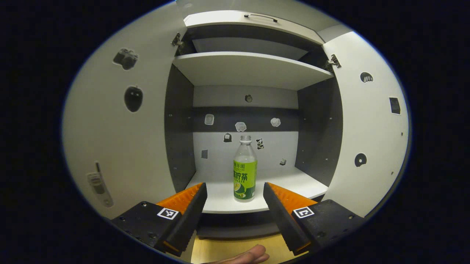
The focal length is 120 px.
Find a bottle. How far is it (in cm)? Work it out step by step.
Location: (245, 162)
Edge pixels: (233, 168), (256, 168)
Apparent size = 256 − 233 = 23 px
Physical size ≈ 5.6 cm
Distance = focal length × physical size ÷ apparent size = 120 × 5.6 ÷ 23 = 29.2 cm
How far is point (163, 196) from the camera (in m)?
0.172
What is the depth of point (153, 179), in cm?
15.1
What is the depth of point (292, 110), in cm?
47.3
